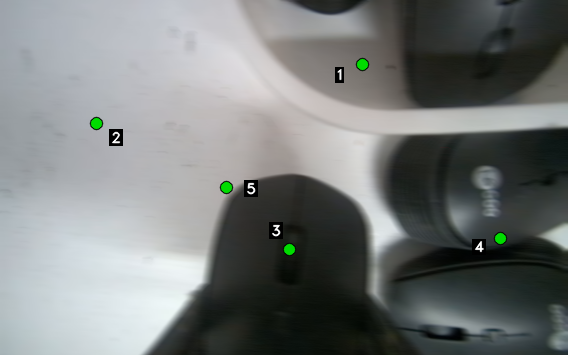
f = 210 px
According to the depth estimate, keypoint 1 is 11 centimeters from the camera.
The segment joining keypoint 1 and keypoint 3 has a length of 10 centimeters.
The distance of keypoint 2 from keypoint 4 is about 22 centimeters.
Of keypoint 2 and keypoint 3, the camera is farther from keypoint 2.
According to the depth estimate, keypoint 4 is 10 centimeters from the camera.
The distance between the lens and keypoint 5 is 12 centimeters.
